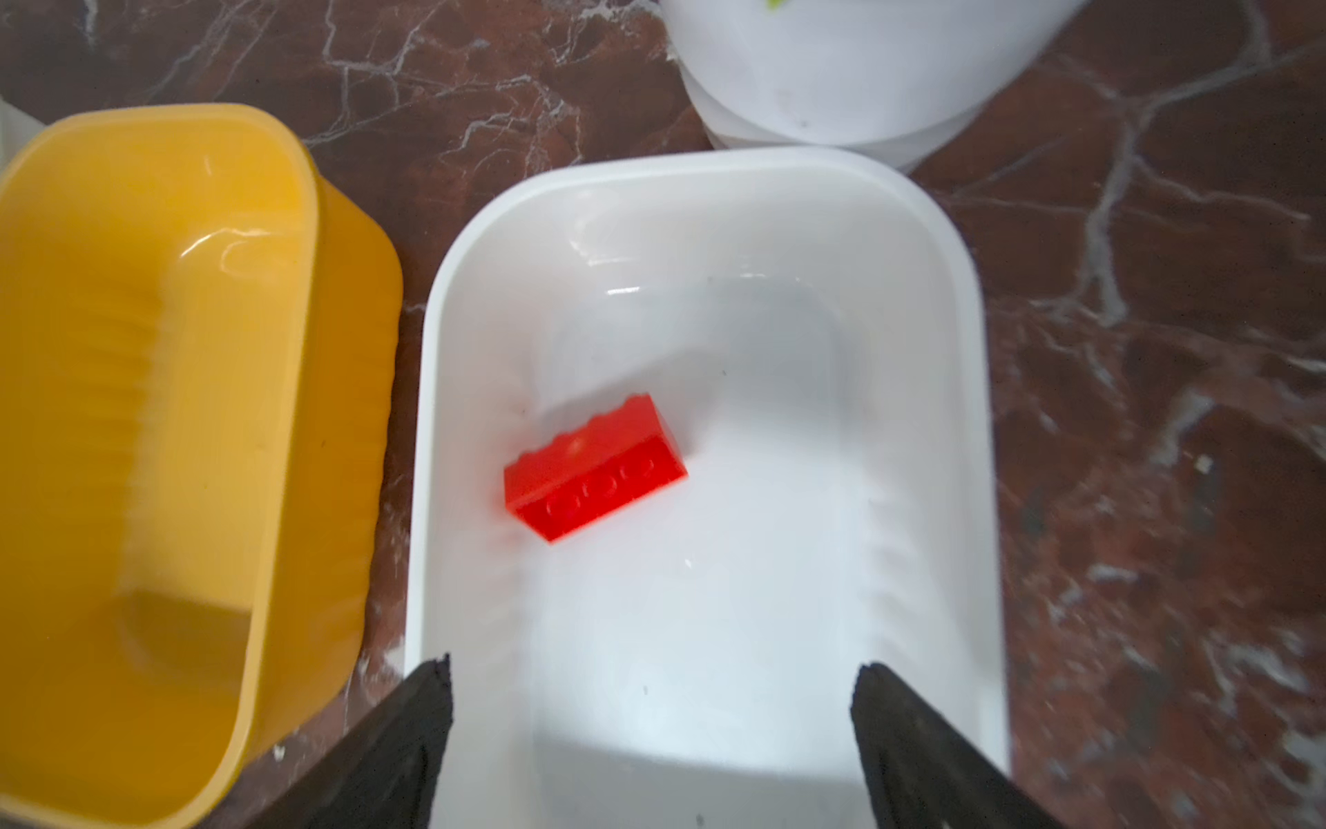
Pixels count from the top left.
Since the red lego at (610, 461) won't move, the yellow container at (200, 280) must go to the right in the image to meet it.
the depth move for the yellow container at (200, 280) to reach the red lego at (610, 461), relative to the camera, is closer
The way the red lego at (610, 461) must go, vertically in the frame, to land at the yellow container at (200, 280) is up.
